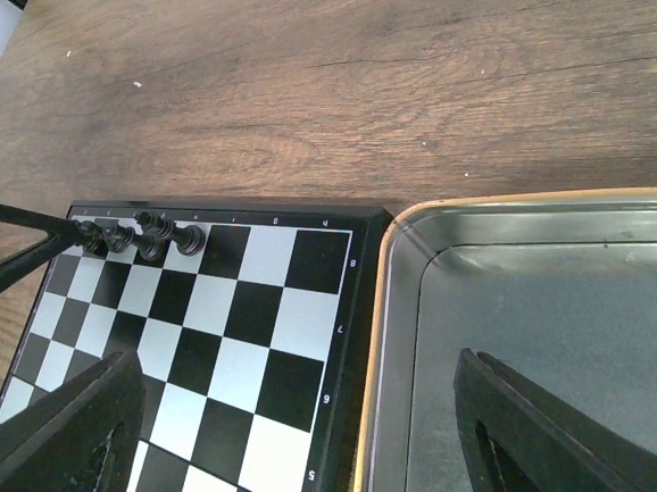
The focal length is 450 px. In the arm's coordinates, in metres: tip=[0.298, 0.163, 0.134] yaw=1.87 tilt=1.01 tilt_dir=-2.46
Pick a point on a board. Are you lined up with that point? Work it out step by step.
Board: at (246, 330)
Spot straight below the gripper: (439, 409)
Error right in the image ~ -0.092 m
Error up in the image ~ 0.041 m
Image right, in the arm's axes = (cos(yaw), sin(yaw)) = (cos(1.87), sin(1.87)) = (-0.295, 0.956)
Image up, in the arm's axes = (-sin(yaw), cos(yaw)) = (-0.956, -0.295)
Move = error right * image right + error up * image up = -0.092 * (-0.295, 0.956) + 0.041 * (-0.956, -0.295) = (-0.012, -0.100) m
Target = tip + move = (0.298, 0.163) + (-0.012, -0.100) = (0.286, 0.063) m
Length of the move = sqrt((-0.012)**2 + (-0.100)**2) = 0.101 m
Lined up (within 0.02 m)? 0.101 >= 0.02, so no
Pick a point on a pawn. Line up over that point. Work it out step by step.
Pawn: at (188, 236)
Spot straight below the gripper: (439, 409)
Error right in the image ~ -0.129 m
Error up in the image ~ 0.098 m
Image right, in the arm's axes = (cos(yaw), sin(yaw)) = (cos(1.87), sin(1.87)) = (-0.295, 0.956)
Image up, in the arm's axes = (-sin(yaw), cos(yaw)) = (-0.956, -0.295)
Move = error right * image right + error up * image up = -0.129 * (-0.295, 0.956) + 0.098 * (-0.956, -0.295) = (-0.056, -0.152) m
Target = tip + move = (0.298, 0.163) + (-0.056, -0.152) = (0.242, 0.011) m
Length of the move = sqrt((-0.056)**2 + (-0.152)**2) = 0.162 m
Already lined up (within 0.02 m)? 0.162 >= 0.02, so no
